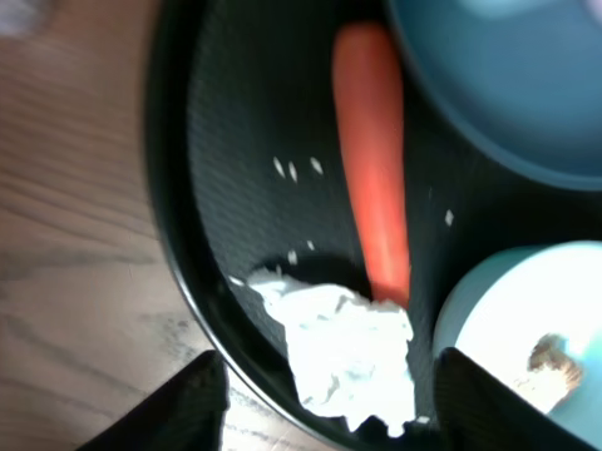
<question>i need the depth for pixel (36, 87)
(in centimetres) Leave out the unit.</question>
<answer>18.8</answer>
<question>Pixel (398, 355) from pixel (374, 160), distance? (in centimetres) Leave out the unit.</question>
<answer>9.0</answer>
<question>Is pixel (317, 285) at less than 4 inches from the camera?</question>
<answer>no</answer>
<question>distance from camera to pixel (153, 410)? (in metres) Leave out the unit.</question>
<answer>0.067</answer>
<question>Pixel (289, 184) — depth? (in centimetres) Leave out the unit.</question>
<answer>20.0</answer>
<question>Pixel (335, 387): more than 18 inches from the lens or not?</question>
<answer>no</answer>
